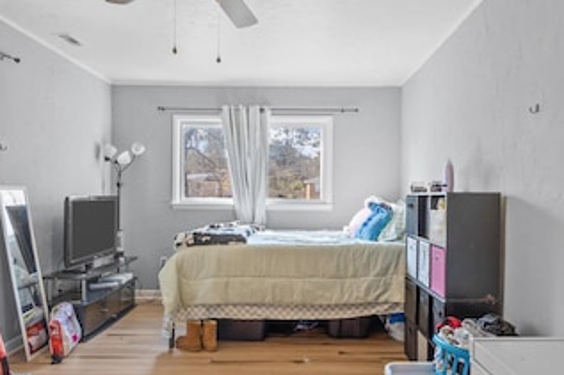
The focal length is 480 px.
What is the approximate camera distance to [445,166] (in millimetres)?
3411

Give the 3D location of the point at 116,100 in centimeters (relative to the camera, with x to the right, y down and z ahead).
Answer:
(-181, -96, 528)

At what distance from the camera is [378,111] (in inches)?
204

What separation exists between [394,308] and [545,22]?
2.34 meters

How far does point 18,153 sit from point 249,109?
7.55ft

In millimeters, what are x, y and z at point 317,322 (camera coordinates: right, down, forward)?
(301, 1113, 3995)

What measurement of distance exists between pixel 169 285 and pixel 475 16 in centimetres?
273

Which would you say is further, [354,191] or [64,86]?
[354,191]

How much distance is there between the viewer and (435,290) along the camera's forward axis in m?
2.66

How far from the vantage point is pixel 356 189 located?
5222 millimetres

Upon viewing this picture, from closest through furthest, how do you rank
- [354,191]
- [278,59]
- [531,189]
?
[531,189] < [278,59] < [354,191]

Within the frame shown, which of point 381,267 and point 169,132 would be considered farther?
point 169,132

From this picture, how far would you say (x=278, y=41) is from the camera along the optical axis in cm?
364

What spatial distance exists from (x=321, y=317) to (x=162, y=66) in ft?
8.76

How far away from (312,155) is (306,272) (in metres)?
1.97

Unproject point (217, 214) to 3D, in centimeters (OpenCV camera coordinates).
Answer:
(-69, 29, 529)

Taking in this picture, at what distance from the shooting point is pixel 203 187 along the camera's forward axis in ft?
17.7

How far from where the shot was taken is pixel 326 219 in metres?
5.26

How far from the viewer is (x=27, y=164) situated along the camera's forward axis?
3640 mm

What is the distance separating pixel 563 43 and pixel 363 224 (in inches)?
98.9

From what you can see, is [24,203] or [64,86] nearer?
[24,203]

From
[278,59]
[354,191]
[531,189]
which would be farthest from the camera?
[354,191]

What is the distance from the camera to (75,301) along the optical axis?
3.78 metres
